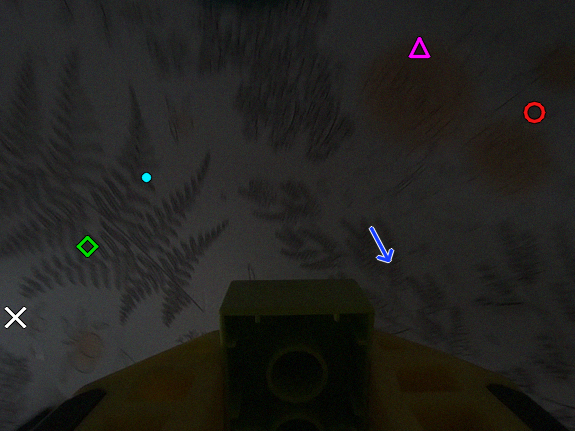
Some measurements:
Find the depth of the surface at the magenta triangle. 0.133 m from the camera.
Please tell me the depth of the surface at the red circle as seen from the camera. About 0.130 m.
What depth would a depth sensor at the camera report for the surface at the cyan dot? That's 0.143 m.
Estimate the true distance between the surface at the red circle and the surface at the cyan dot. That's roughly 0.152 m.
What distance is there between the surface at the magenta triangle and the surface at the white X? Looks like 0.199 m.
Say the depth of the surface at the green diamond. It's 0.145 m away.
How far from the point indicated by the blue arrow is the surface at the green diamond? It comes to 0.123 m.
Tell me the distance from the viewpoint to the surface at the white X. About 0.148 m.
